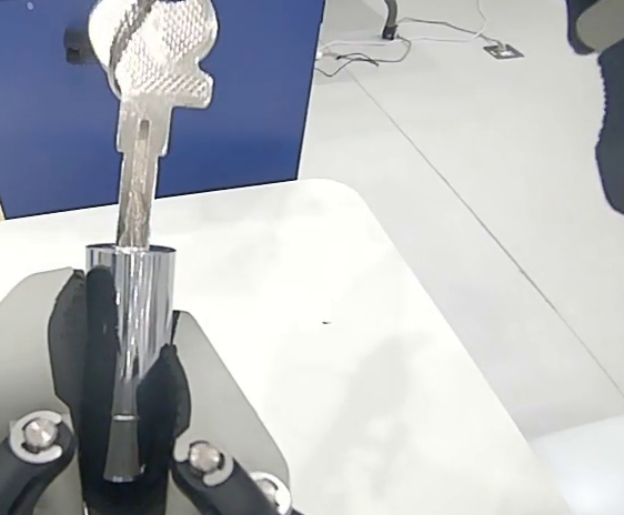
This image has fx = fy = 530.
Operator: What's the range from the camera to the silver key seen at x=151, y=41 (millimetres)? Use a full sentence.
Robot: The depth of the silver key seen at x=151, y=41 is 114mm.
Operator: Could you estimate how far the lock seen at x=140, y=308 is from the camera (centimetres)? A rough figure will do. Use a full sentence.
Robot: The camera sees the lock seen at x=140, y=308 at a depth of 10cm.
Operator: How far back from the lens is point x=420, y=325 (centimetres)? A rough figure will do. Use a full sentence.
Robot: Along the camera's viewing axis, point x=420, y=325 is 54cm out.
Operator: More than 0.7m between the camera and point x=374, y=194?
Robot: yes
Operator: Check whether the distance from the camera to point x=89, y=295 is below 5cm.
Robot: no
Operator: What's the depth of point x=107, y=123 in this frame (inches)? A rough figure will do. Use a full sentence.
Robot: Seen from the camera, point x=107, y=123 lies at a depth of 24in.
